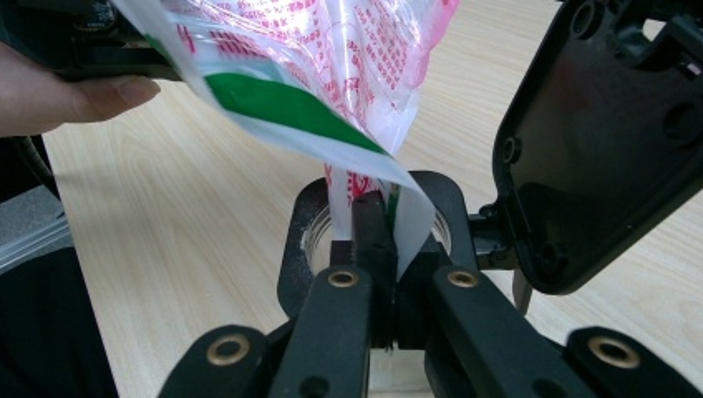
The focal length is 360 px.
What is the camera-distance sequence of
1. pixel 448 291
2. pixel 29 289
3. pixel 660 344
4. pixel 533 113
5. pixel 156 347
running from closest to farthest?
pixel 448 291 → pixel 533 113 → pixel 660 344 → pixel 156 347 → pixel 29 289

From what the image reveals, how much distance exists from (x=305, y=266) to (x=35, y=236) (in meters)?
1.462

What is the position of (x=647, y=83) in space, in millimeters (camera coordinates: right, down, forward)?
(65, -25, 79)

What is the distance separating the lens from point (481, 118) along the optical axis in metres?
0.317

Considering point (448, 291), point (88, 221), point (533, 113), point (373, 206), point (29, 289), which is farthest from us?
point (29, 289)

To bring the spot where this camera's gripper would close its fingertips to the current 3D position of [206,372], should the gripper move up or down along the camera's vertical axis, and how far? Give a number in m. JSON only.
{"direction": "down", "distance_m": 0.019}

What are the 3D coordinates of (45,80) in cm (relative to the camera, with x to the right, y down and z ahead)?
(-13.3, -5.2, 15.6)

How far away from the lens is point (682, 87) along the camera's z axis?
7.0 centimetres

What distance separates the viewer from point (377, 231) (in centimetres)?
8.7

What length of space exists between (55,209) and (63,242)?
0.202 m

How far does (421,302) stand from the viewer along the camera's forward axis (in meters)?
0.079

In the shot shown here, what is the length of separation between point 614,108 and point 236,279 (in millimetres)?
214

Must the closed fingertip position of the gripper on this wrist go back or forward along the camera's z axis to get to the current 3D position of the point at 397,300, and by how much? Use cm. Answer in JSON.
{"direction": "back", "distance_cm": 3.2}

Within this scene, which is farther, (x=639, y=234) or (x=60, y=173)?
(x=60, y=173)

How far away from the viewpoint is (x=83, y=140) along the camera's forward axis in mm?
368

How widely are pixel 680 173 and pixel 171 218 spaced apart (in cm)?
29.1

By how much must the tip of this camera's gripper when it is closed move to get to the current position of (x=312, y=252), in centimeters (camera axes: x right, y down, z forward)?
(-2.5, 1.7, 4.2)

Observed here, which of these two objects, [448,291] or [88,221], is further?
[88,221]

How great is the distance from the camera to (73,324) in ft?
0.988

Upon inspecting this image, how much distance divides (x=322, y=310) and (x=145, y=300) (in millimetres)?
215

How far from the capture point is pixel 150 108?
39.6 cm

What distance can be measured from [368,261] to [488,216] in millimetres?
81

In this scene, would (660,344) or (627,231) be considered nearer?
(627,231)

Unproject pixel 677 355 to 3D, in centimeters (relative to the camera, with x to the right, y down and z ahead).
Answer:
(15.8, 7.6, 17.4)

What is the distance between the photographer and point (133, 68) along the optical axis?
156 mm

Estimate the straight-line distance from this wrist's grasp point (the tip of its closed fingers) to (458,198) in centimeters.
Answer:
5.4

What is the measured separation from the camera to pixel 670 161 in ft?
0.232
